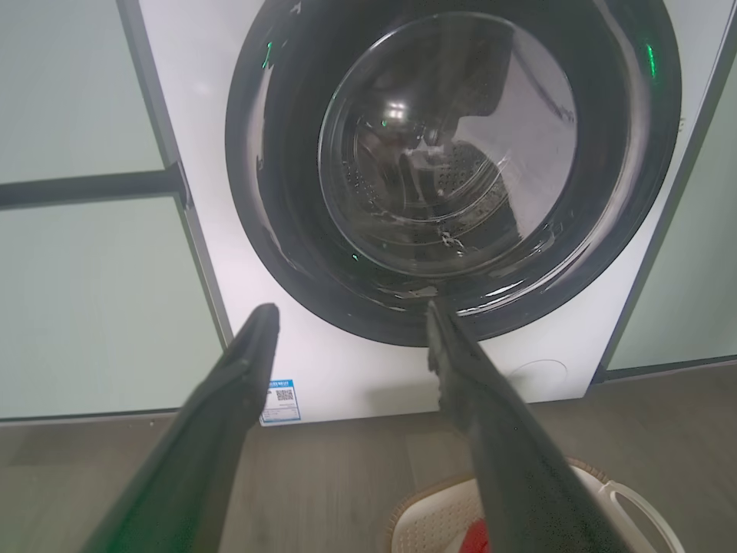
<question>Which has the larger depth value, the spot at (x=127, y=137) or the spot at (x=721, y=468)? Use a full sentence.</question>
<answer>As for the spot at (x=127, y=137) and the spot at (x=721, y=468), the farther away is the spot at (x=721, y=468).</answer>
<question>From the camera, how far is the spot at (x=23, y=438)? Tell me briefly.</question>
<answer>The spot at (x=23, y=438) is at a depth of 703 mm.</answer>
<question>camera-to-spot at (x=396, y=216) minus camera-to-spot at (x=555, y=28)? Use a full sentence.</question>
<answer>Measured from the camera, the spot at (x=396, y=216) sits behind the spot at (x=555, y=28) by 132 mm.</answer>
<question>Based on this photo, what's the distance between the spot at (x=23, y=438) and the spot at (x=396, y=216)? Use a full sentence.</question>
<answer>The spot at (x=396, y=216) lies at a distance from the spot at (x=23, y=438) of about 842 mm.</answer>
<question>How far does the spot at (x=617, y=263) sit from the spot at (x=127, y=137)? Use a full sentence.</question>
<answer>Between the spot at (x=127, y=137) and the spot at (x=617, y=263), the distance is 636 mm.</answer>
<question>Distance of the spot at (x=617, y=263) from camera < 1000 mm?</question>
<answer>Yes</answer>
<question>Would you say the spot at (x=720, y=213) lies more than 1100 mm from where the camera is?</question>
<answer>No</answer>
